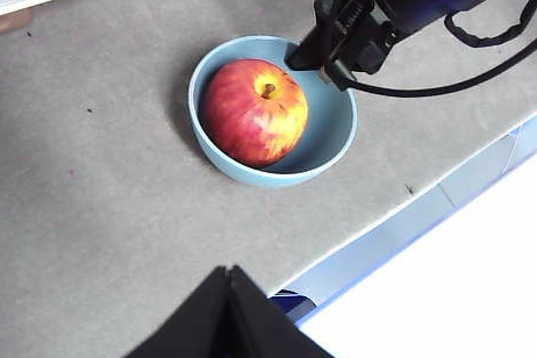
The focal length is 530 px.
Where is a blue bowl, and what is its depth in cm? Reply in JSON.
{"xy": [326, 141], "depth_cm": 39.6}
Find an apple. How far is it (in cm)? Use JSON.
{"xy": [253, 106], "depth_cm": 35.7}
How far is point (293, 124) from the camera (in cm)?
36.6
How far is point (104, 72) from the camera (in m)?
0.40
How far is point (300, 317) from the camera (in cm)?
38.3
